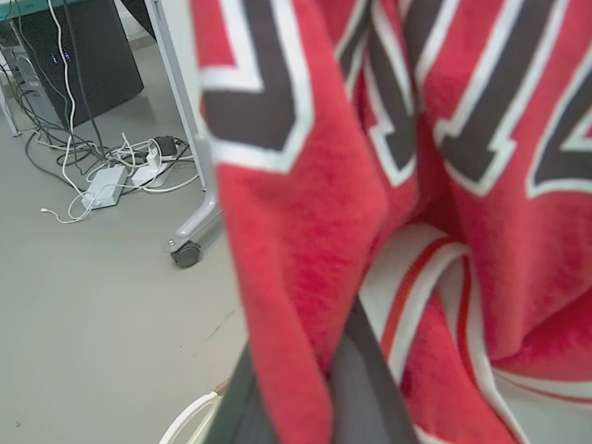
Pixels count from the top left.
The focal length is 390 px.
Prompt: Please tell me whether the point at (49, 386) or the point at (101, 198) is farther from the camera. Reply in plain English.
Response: the point at (101, 198)

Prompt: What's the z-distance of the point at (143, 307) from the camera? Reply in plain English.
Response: Its depth is about 31.7in.

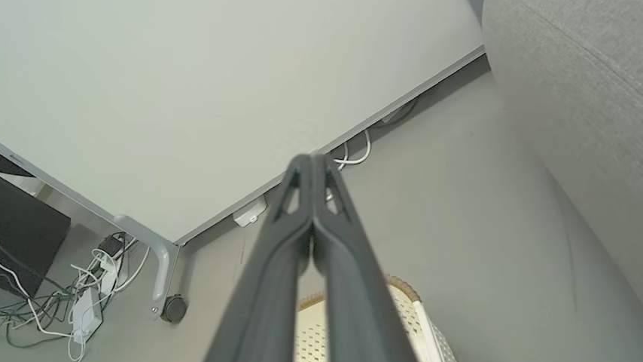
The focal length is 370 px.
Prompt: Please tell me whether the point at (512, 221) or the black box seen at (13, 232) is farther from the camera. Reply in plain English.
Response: the black box seen at (13, 232)

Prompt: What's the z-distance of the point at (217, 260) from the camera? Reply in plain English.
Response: Its depth is about 39.0in.

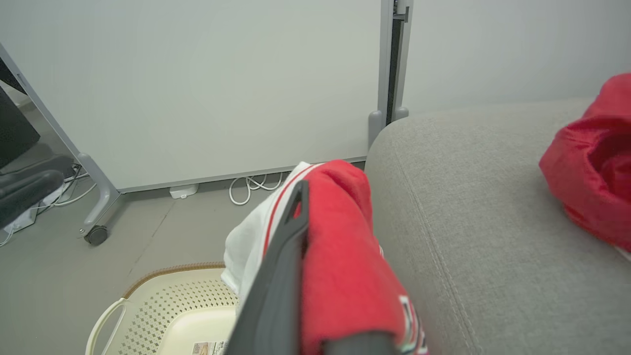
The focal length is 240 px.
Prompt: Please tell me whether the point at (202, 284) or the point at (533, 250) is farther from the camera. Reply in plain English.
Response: the point at (202, 284)

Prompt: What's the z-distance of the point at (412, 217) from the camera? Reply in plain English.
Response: Its depth is about 11.6in.

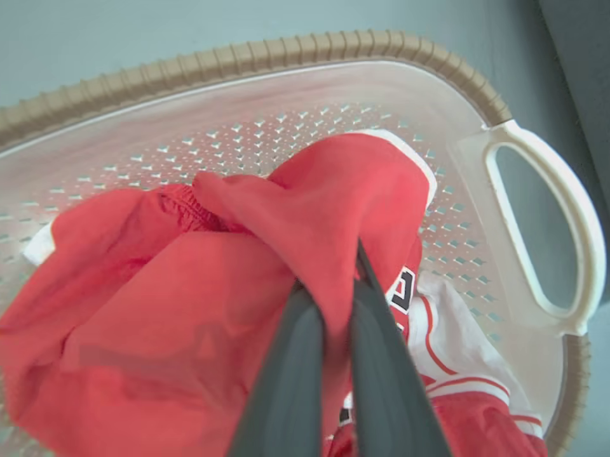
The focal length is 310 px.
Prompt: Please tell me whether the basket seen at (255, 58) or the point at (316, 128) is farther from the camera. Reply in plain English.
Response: the point at (316, 128)

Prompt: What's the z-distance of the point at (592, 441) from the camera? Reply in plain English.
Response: Its depth is about 12.7in.

